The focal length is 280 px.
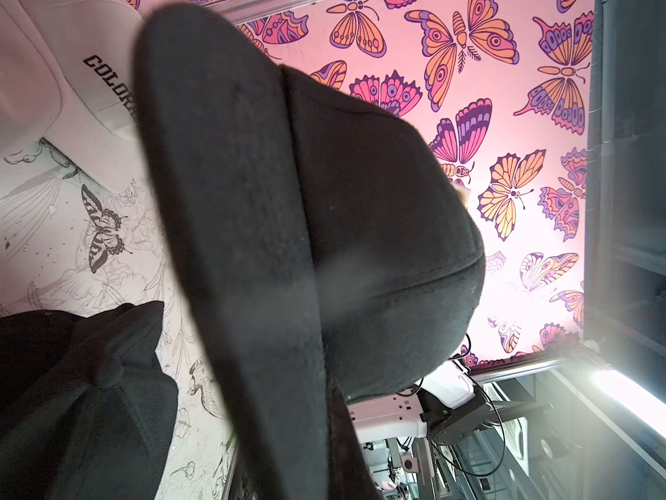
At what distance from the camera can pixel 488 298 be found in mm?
818

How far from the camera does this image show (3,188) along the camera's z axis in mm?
213

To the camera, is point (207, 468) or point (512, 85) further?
point (512, 85)

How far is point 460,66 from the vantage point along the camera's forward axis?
2.098 feet

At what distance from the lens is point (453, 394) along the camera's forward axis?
0.489 m

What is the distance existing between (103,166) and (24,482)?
298mm

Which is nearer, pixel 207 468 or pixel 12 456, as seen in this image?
pixel 12 456

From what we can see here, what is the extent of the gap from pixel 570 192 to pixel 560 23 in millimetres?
362

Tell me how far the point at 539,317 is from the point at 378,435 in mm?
624

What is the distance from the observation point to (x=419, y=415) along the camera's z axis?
20.57 inches

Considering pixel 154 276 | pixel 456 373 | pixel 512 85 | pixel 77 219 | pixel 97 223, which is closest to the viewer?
pixel 77 219

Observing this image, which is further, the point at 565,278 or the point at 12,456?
the point at 565,278

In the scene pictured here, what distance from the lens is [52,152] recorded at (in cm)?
26.0

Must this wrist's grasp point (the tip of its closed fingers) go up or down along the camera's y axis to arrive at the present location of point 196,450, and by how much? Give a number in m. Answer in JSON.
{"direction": "down", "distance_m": 0.214}

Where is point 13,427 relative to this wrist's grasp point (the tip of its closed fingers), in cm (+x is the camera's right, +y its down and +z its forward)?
(-13.3, 2.3, 1.9)

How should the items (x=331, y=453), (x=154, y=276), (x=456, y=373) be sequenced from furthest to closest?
(x=456, y=373) > (x=154, y=276) > (x=331, y=453)

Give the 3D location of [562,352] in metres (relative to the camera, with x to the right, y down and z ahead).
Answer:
(0.676, 0.284, 0.866)

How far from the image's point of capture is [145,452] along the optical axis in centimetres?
16.3

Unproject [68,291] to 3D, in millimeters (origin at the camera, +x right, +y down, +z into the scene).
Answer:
(-246, 36, 249)

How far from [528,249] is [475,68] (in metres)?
0.458

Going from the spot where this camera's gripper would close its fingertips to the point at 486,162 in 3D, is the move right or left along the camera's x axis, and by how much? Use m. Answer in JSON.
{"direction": "right", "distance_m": 0.382}

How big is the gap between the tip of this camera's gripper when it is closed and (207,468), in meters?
0.438

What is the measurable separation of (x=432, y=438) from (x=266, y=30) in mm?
832

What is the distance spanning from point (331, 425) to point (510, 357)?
39.43 inches

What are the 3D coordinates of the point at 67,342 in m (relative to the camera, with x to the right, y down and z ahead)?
(-0.173, 0.057, 0.175)

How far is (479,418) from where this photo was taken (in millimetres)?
498

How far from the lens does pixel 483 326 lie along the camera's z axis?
84.3cm
